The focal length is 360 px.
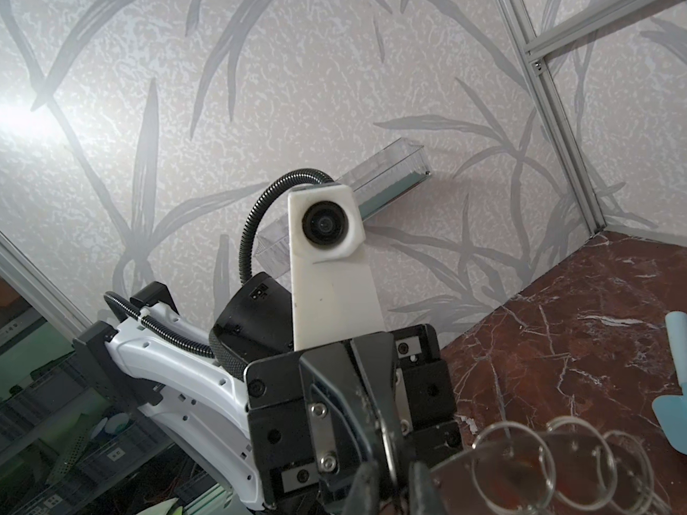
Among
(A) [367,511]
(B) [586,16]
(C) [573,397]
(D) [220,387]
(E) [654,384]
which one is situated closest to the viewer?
(A) [367,511]

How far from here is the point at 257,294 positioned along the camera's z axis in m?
0.260

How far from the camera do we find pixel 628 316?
20.26 inches

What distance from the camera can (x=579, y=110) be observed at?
0.675 metres

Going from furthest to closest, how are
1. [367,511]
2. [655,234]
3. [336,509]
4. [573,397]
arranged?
[655,234] > [573,397] > [336,509] > [367,511]

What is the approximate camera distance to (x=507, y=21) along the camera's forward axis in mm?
697

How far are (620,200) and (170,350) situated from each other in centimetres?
84.1

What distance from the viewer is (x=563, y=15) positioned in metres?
0.597

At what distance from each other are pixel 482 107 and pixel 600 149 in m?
0.252

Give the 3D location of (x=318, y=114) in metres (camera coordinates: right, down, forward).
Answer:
(-0.044, -0.258, 0.721)

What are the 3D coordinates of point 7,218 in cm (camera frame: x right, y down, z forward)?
(-59.2, -6.3, 72.6)

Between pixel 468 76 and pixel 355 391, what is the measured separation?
75.5 centimetres

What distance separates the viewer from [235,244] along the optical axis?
30.06 inches

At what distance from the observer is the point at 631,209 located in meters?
0.674

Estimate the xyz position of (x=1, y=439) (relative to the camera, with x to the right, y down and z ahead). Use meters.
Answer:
(-1.728, 0.881, 2.029)

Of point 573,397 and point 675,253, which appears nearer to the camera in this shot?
point 573,397

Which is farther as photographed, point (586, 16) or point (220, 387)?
point (586, 16)

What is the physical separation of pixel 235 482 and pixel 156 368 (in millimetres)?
194

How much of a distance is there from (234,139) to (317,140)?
15.4 centimetres

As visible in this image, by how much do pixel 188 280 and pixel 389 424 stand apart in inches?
29.11

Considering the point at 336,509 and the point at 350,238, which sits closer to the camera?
the point at 336,509

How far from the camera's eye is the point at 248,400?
168 mm

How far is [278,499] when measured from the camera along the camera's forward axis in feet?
0.562
